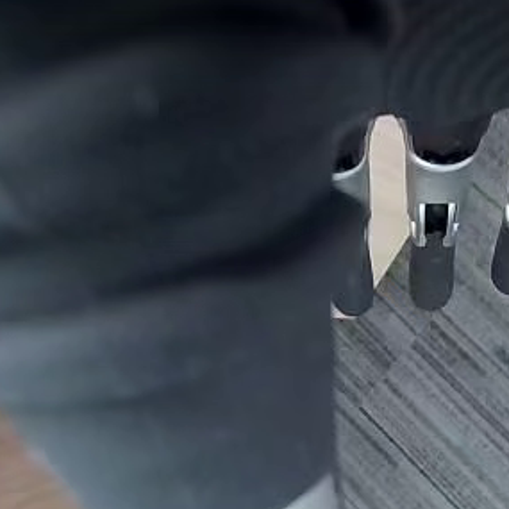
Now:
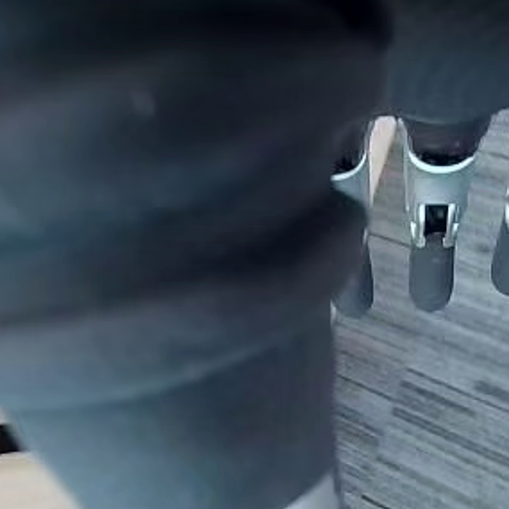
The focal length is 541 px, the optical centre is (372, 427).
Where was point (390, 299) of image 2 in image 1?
hidden
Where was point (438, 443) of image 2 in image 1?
[443, 388]
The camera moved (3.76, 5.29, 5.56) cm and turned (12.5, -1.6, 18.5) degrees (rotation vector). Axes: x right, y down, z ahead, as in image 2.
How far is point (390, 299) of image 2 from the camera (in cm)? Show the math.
Match in image 1: hidden, so can't triangulate
Depth ≈ 68.1 cm
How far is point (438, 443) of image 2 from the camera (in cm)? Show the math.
Match in image 1: (443, 388)
Lens distortion: small
With the camera's turn undone = (443, 388) rotated by (-12.5, 1.6, -18.5) degrees = (461, 481)
Shift in y = 481 − 443 = 38 px
Pixels from centre = 481 − 427 = 54 px
Depth = (focal length × move down − pixels from centre × move ahead) ÷ shift = (541 × 5.29 − 54 × 5.56) ÷ 38 = (2861.89 − 300.24) ÷ 38 = 2561.65 ÷ 38 = 67.4 cm
